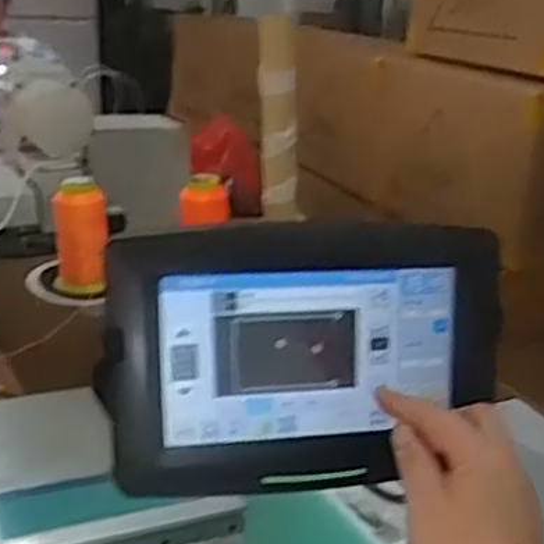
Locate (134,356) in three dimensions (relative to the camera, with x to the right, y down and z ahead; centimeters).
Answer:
(-6.8, 4.2, 44.9)

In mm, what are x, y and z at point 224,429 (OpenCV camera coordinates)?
(-24, 81, 458)

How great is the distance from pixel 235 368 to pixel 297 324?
38 millimetres

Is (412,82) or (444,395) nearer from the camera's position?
(444,395)

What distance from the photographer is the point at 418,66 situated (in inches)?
88.24

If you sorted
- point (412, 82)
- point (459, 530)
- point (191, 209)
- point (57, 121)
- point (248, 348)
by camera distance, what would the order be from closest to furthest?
1. point (459, 530)
2. point (248, 348)
3. point (191, 209)
4. point (57, 121)
5. point (412, 82)

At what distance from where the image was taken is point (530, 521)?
0.381 m

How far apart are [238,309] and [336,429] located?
0.275 feet

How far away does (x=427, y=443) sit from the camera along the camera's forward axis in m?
0.420

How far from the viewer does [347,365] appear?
0.471 m

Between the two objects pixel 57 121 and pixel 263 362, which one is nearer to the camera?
pixel 263 362

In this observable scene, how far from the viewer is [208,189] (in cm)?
102.4

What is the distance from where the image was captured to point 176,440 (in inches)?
17.86

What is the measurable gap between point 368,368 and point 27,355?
0.828 meters

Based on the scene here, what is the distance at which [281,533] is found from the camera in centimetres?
63.6

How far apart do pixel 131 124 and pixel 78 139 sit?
271 mm

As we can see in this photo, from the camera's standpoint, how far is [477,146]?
2.019 meters

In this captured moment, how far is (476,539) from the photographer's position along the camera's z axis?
374mm

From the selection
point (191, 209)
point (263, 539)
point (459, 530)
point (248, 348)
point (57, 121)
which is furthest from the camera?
point (57, 121)

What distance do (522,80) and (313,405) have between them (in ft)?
5.149

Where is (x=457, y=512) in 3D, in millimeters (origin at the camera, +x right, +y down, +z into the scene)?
(81, 105, 384)

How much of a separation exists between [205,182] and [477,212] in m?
1.158

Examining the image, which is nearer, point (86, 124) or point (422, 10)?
point (86, 124)
